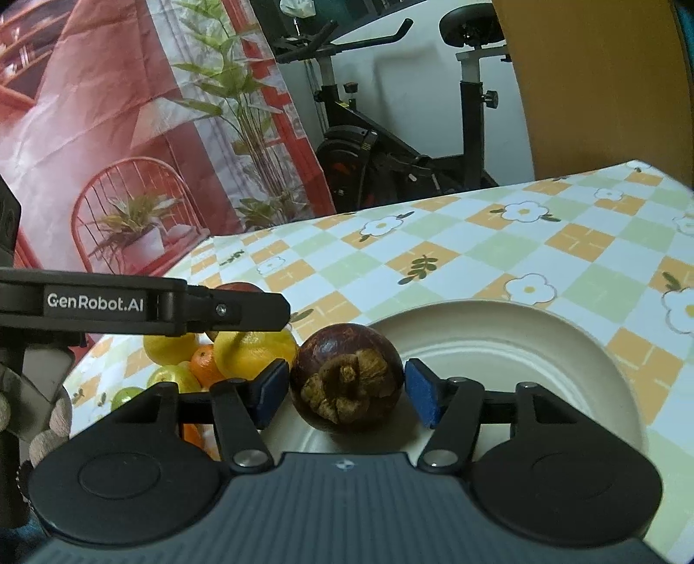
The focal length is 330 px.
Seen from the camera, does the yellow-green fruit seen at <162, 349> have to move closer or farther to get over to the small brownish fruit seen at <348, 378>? closer
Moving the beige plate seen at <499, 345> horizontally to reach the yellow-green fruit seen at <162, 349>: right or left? left
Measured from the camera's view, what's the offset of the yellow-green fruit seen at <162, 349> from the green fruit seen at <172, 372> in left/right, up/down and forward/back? left: 0.037 m, then up: 0.008 m, then forward: 0.047 m
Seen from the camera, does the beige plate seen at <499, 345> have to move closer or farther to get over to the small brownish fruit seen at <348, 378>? closer
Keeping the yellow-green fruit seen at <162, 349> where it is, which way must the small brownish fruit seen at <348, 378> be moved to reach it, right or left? left
